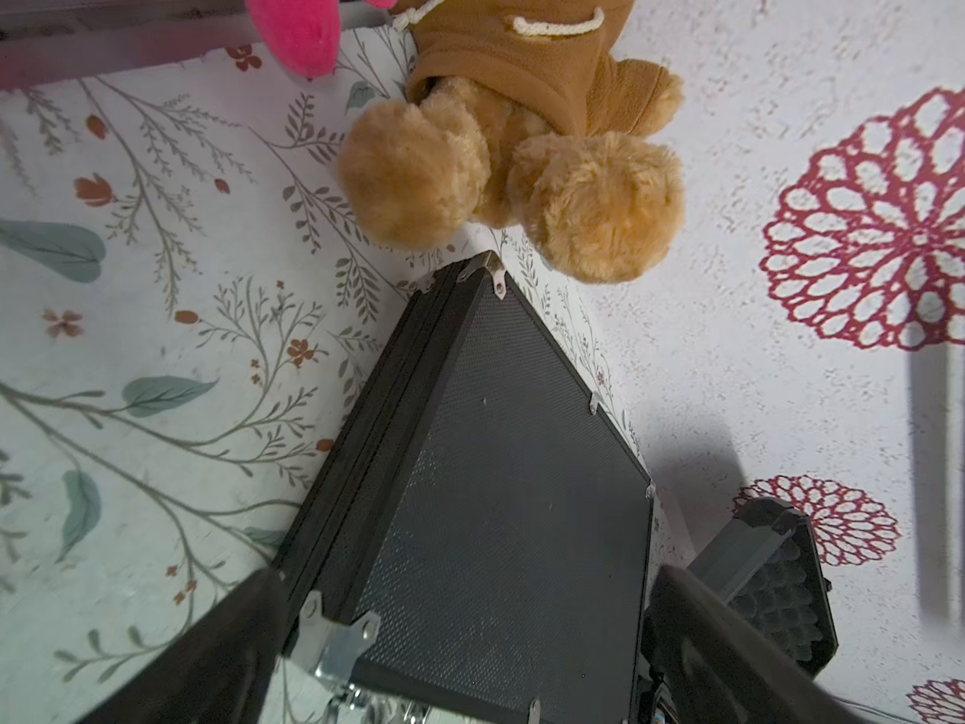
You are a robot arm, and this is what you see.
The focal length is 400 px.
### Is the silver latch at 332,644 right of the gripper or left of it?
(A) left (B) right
A

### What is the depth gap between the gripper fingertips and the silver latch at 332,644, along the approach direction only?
2 centimetres

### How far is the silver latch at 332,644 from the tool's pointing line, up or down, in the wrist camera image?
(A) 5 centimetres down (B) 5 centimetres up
A

